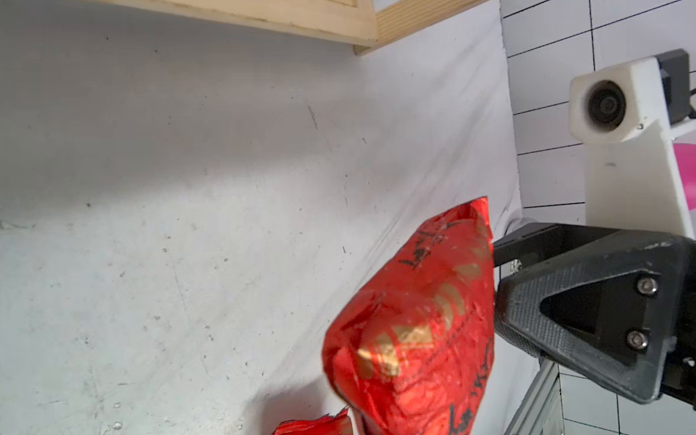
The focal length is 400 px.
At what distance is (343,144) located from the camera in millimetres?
290

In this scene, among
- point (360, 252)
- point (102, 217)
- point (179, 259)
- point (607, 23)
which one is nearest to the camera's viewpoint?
point (102, 217)

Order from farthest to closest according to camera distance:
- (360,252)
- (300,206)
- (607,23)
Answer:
(607,23) → (360,252) → (300,206)

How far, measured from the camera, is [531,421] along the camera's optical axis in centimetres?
54.1

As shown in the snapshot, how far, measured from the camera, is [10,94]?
153 mm

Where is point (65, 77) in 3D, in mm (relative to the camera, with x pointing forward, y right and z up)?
(166, -110, 50)

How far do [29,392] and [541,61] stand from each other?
2.082 ft

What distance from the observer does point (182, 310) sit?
0.192 meters

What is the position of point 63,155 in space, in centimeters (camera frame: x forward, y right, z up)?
(16.3, -11.0, 2.2)

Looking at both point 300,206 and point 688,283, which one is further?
point 300,206

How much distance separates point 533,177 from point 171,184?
549mm

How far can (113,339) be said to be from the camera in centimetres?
16.9

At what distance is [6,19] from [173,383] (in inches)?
5.83

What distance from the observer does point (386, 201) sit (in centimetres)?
32.4

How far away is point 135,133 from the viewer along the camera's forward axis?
18.4 centimetres

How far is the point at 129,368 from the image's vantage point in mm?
173

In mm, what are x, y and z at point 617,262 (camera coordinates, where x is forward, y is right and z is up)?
(145, 102, -16)

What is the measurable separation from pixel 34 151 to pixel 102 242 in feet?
0.126

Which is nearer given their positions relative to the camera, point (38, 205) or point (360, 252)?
point (38, 205)

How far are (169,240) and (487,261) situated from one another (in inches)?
5.65

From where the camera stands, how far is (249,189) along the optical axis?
0.226 m

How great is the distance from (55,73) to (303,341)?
173 mm
